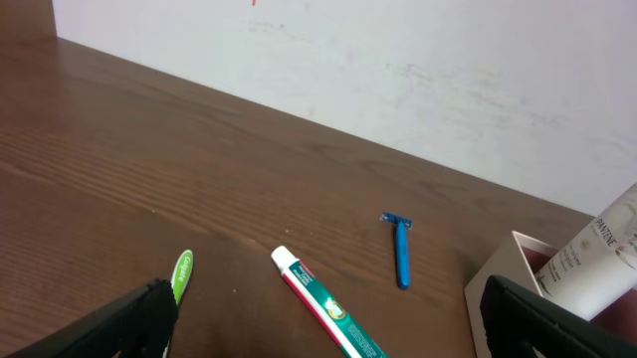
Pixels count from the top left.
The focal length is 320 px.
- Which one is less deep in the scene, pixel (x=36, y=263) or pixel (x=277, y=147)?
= pixel (x=36, y=263)
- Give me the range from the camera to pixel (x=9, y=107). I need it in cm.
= 38.4
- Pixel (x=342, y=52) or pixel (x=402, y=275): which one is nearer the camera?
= pixel (x=402, y=275)
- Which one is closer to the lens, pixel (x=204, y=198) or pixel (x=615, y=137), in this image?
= pixel (x=204, y=198)
